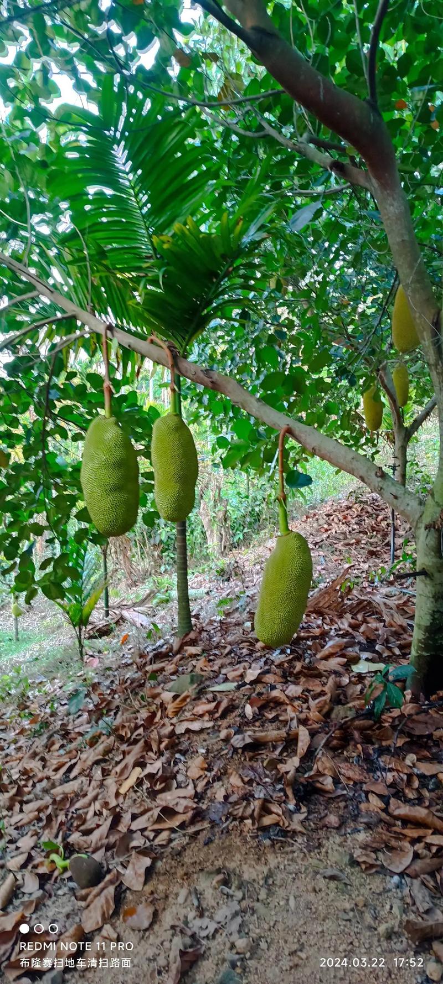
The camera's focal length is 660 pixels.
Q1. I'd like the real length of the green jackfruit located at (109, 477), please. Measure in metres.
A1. I'd guess 0.40 metres.

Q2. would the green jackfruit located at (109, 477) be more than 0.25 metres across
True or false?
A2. False.

